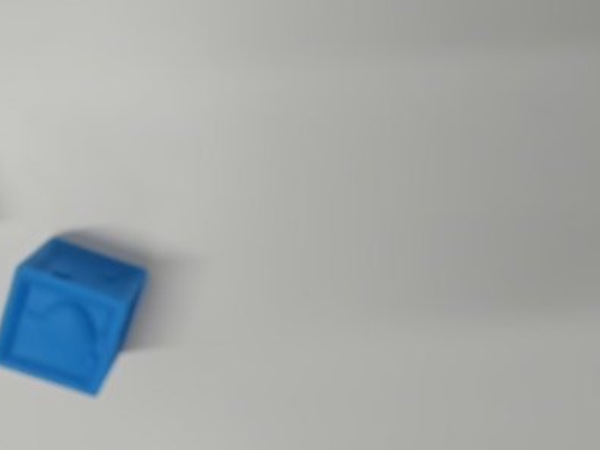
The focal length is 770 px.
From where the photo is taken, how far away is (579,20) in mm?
383

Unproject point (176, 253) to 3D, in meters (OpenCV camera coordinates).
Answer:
(-0.066, 0.015, 0.410)

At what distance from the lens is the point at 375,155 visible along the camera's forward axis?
0.398 metres

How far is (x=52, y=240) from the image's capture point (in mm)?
405

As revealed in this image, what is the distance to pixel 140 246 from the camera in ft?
1.343

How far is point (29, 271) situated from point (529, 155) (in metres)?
0.254

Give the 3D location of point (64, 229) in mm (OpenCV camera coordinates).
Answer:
(-125, 2, 407)

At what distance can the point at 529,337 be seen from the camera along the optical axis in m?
0.423

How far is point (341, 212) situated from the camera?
1.330 feet

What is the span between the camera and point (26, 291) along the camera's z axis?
362mm

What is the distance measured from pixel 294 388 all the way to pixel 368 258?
8.7 centimetres

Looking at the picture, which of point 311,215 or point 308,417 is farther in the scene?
point 308,417

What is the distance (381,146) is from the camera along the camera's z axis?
15.63 inches

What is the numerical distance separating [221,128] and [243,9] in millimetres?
57

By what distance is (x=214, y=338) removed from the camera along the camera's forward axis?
42.2 centimetres

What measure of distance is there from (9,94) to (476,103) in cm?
23.4

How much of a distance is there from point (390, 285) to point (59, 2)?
219 mm

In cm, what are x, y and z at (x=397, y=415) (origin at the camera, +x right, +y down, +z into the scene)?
(5.6, 10.9, 43.4)

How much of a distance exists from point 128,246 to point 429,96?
175mm
